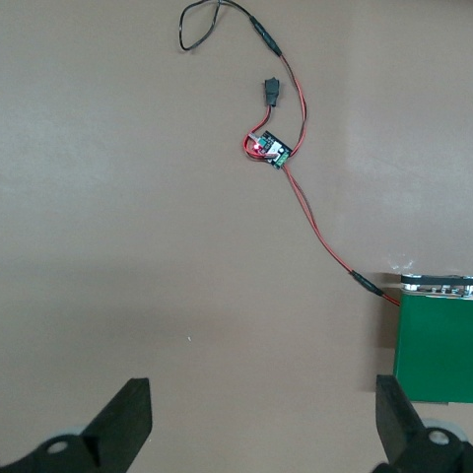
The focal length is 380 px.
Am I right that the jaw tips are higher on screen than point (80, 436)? yes
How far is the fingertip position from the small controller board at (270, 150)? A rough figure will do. 0.44 metres
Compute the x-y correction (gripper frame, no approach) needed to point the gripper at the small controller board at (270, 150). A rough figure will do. 0.02 metres left, then 0.16 metres up
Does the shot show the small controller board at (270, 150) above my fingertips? yes
